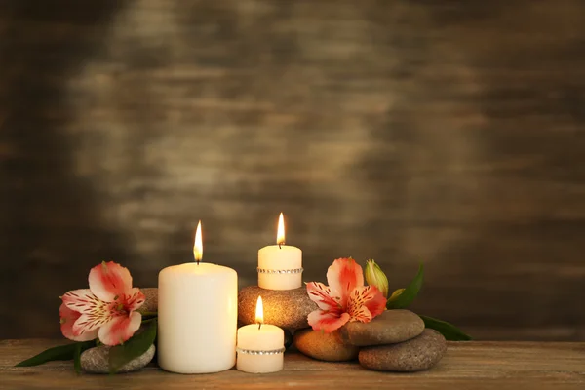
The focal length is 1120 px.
Relative to the camera, the smooth round stone at x=406, y=354 sits at a depth of 0.933 m.
Between the point at x=77, y=270 and the pink alstroemeria flower at x=102, y=307, the one that comes first in depth is the pink alstroemeria flower at x=102, y=307.
The camera is separated from the point at x=205, y=45 by 1.131 m.
Comparing how far the point at x=409, y=40 and the lit candle at x=198, y=315 are from the camera, the farther is the point at x=409, y=40.
